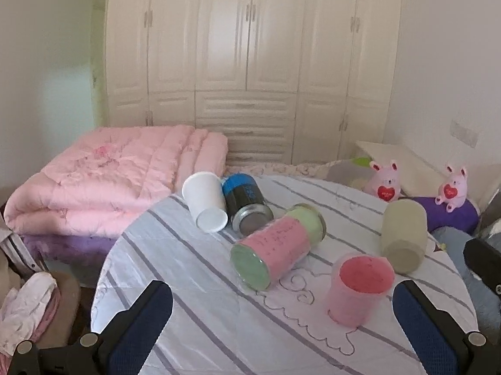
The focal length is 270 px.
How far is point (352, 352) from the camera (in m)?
0.249
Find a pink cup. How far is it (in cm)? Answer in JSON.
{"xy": [358, 295], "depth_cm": 24.6}
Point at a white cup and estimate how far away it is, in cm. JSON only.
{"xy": [204, 200], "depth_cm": 40.0}
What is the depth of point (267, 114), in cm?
200.4
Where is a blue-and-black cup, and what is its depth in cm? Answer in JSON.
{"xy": [245, 202], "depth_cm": 39.5}
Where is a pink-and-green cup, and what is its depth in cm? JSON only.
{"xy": [275, 252], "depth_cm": 30.8}
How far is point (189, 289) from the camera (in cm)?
30.8
